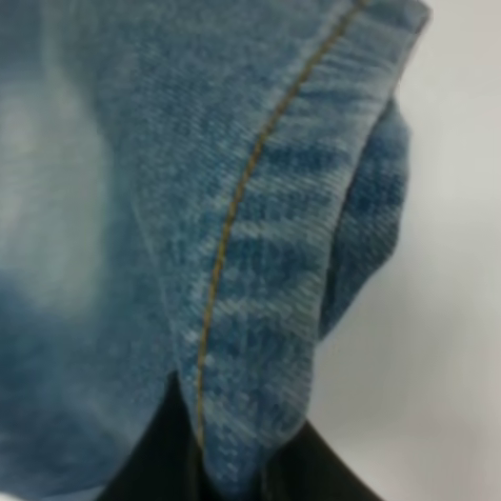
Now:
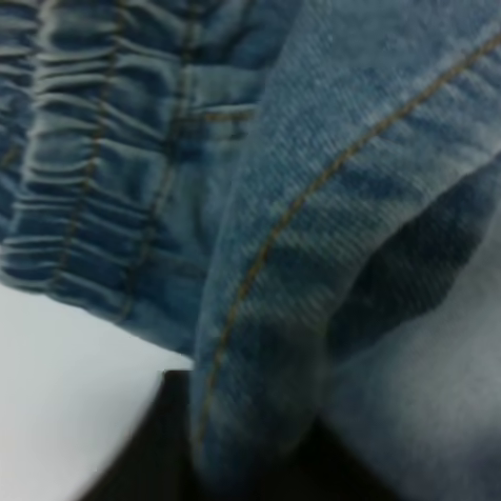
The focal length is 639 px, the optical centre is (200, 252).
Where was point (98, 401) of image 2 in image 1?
out of view
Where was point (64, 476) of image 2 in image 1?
out of view
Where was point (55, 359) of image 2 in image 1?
out of view
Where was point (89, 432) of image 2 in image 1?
out of view
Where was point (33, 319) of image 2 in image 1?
out of view
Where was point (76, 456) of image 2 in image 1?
out of view
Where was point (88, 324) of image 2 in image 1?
out of view
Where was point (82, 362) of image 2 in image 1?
out of view
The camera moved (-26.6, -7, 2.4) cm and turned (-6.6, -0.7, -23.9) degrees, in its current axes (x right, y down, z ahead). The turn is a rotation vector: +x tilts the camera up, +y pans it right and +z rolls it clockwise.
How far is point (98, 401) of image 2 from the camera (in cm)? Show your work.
In image 1: out of view, so can't triangulate
Depth by eye: about 25.1 cm
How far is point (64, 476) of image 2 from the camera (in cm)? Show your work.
In image 1: out of view, so can't triangulate
Depth by eye: about 26.2 cm
